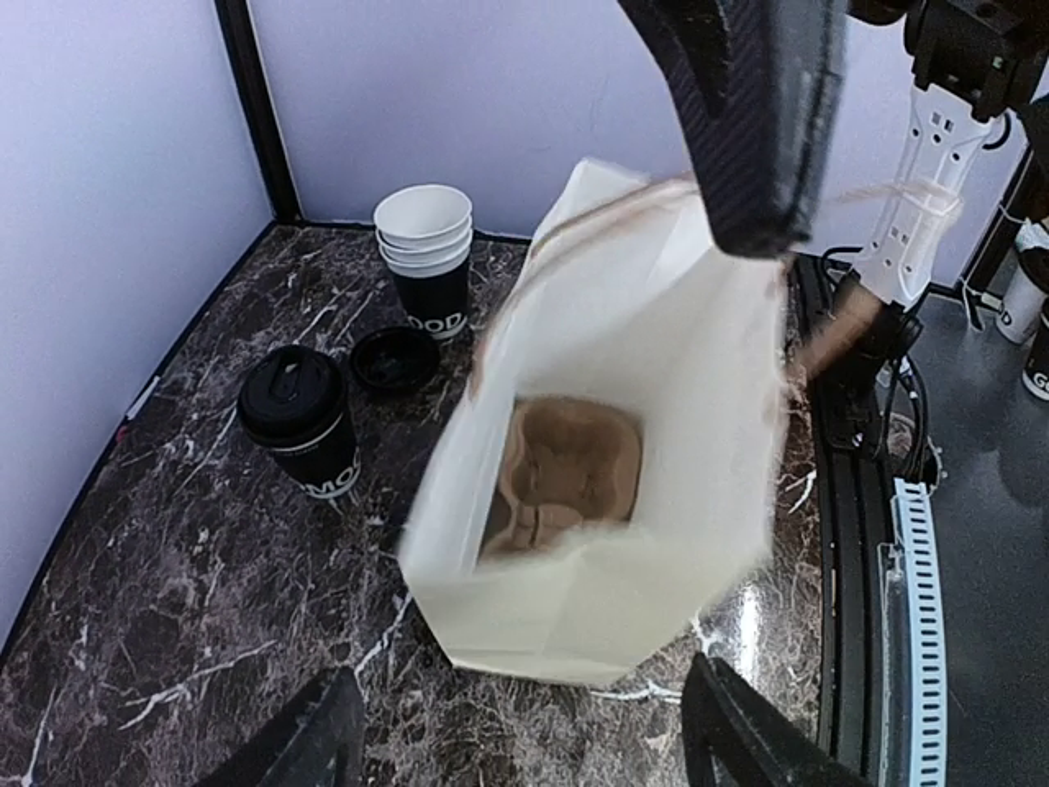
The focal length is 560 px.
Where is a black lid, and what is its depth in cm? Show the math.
Pixel: (395, 361)
Endpoints: (349, 360), (438, 360)
Apparent span = 438 - 349 = 89 px
Real span ~ 8.8 cm
Distance = focal length * real span / apparent span = 560 * 8.8 / 89 = 55.4 cm
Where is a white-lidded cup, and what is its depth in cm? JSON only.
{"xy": [423, 217], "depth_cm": 48.5}
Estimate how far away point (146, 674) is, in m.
0.36
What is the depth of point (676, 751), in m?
0.33
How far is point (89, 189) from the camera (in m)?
0.44
